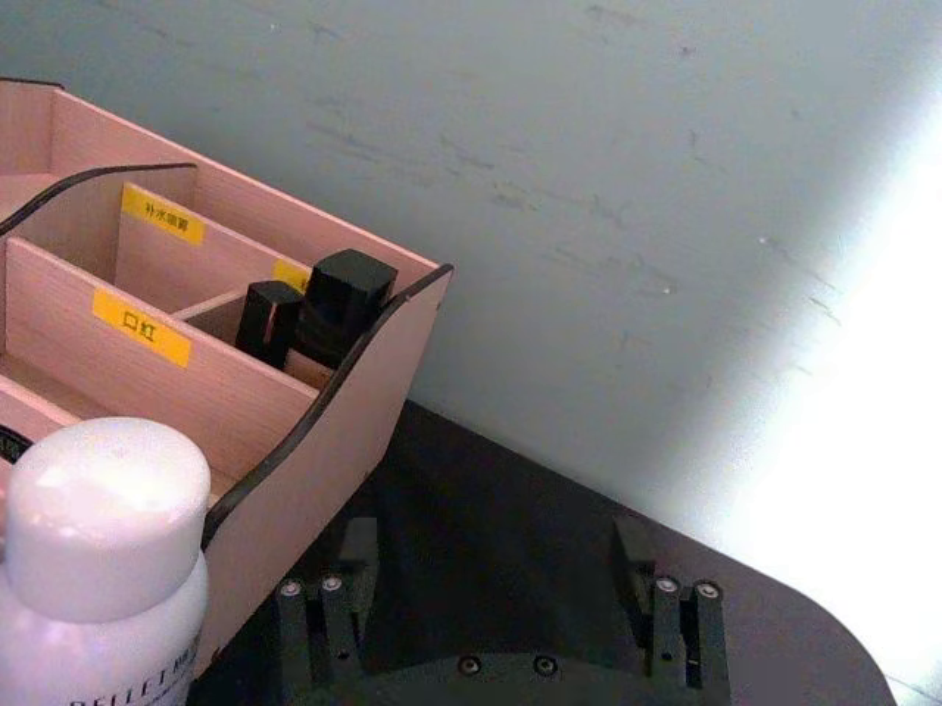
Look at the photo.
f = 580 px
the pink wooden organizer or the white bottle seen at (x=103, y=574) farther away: the pink wooden organizer
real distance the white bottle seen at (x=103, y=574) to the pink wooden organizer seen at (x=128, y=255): 25.0 cm
